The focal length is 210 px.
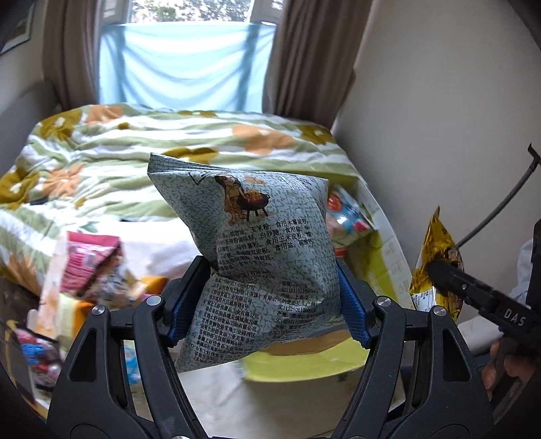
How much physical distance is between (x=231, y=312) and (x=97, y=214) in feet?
2.621

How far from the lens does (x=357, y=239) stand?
358 millimetres

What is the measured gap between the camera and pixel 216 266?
0.323 ft

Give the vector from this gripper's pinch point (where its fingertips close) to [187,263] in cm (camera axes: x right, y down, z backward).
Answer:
(-13.8, 6.0, -19.0)

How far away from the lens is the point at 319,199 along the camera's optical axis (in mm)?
100

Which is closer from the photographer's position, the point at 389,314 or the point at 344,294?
the point at 389,314

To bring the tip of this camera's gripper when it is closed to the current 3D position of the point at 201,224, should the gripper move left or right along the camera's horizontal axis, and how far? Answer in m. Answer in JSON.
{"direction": "left", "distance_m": 0.030}

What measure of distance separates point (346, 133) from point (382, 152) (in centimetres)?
44.0

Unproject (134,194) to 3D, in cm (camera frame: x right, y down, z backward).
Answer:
(-52.0, -4.9, -67.4)

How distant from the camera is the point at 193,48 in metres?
1.003

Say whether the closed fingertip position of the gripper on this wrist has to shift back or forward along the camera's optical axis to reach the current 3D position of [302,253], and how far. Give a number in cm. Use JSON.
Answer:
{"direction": "back", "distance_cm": 5.1}

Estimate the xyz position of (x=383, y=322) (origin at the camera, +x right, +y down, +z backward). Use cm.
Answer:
(4.2, 4.3, -6.0)

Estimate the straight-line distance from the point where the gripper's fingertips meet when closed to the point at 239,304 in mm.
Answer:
54

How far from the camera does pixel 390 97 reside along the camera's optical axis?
868mm

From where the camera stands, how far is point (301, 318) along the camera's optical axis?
0.075 m

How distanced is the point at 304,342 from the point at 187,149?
33.95 inches

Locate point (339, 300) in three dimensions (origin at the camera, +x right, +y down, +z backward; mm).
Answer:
(33, 44, -87)

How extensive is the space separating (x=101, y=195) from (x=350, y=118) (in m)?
1.540

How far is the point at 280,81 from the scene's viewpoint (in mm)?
1206

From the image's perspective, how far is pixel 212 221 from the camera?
86 mm

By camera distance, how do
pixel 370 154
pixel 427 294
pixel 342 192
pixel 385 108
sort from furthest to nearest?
1. pixel 370 154
2. pixel 385 108
3. pixel 342 192
4. pixel 427 294

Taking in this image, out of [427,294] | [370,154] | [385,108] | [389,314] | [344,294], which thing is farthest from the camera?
[370,154]

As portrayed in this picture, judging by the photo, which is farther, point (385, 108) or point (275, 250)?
point (385, 108)

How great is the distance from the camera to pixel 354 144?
1.301 meters

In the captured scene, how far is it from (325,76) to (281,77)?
0.312 meters

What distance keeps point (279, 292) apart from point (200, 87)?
1504 millimetres

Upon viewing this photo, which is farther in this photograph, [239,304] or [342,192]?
[342,192]
